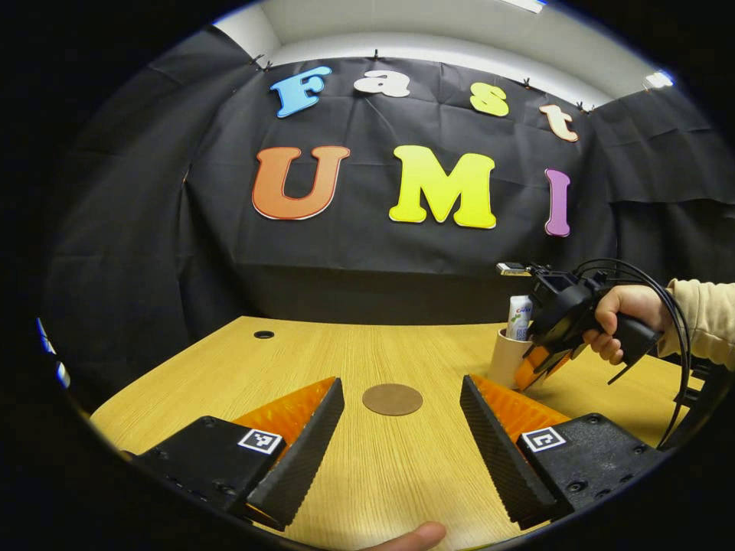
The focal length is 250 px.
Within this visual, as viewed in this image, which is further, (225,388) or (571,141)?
(571,141)

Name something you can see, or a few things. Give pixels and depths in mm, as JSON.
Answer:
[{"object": "bare wooden desk", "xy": [347, 360], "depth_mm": 451}]

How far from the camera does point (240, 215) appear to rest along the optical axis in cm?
63.3

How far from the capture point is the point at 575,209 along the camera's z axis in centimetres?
68.4

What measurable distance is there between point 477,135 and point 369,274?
2.303 feet

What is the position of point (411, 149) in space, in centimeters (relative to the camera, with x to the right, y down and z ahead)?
(12.5, -46.1, 68.3)

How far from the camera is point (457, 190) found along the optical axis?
27.36 inches

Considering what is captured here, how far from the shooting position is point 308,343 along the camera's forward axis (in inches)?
20.72

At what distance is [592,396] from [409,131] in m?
0.945

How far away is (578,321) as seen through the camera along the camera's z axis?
19.7cm

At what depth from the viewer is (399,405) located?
0.298 metres

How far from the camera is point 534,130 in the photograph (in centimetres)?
68.8

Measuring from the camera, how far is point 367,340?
0.563 metres

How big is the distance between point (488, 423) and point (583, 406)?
33.3cm

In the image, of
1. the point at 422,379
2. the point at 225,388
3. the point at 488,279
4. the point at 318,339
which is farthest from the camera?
the point at 488,279

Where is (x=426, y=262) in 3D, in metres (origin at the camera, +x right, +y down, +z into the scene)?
(0.167, -0.042, 0.687)

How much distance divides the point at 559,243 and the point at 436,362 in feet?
2.318

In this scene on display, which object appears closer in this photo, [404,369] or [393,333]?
[404,369]
